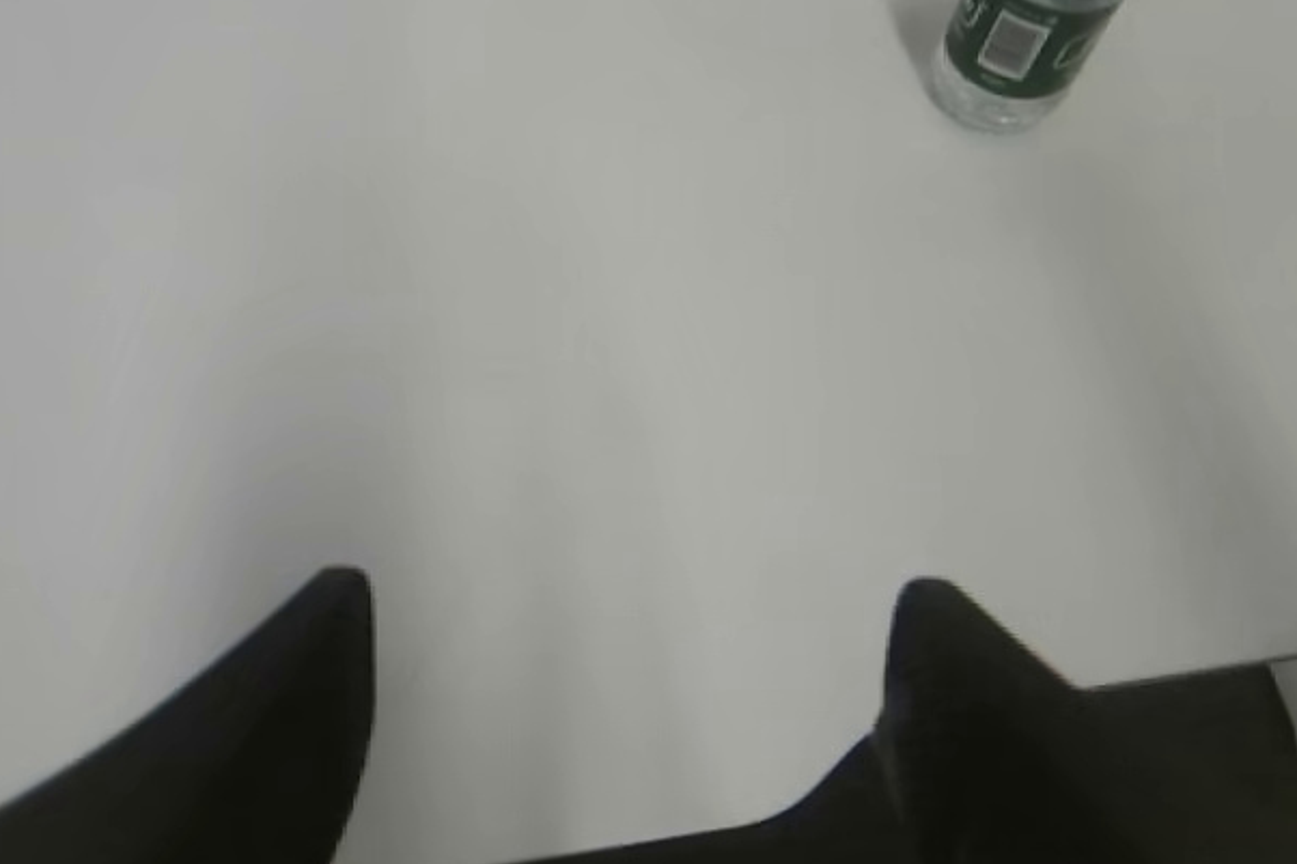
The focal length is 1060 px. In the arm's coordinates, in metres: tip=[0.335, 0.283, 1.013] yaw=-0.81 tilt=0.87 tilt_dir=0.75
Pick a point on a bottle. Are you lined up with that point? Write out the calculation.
Bottle: at (1033, 3)
Going straight down, the gripper lands at: (627, 821)
Offset right in the picture ≈ 0.157 m
Offset up in the picture ≈ 0.288 m
Picture right, in the arm's axes = (cos(yaw), sin(yaw)) = (cos(-0.81), sin(-0.81)) = (0.689, -0.724)
Picture up, in the arm's axes = (-sin(yaw), cos(yaw)) = (0.724, 0.689)
Move = offset right × picture right + offset up × picture up = 0.157 × (0.689, -0.724) + 0.288 × (0.724, 0.689) = (0.317, 0.085) m
New position = tip + move = (0.335, 0.283) + (0.317, 0.085) = (0.652, 0.368) m
Length of the move = √(0.317² + 0.085²) = 0.328 m
Lined up (within 0.02 m)? 0.328 ≥ 0.02, so no
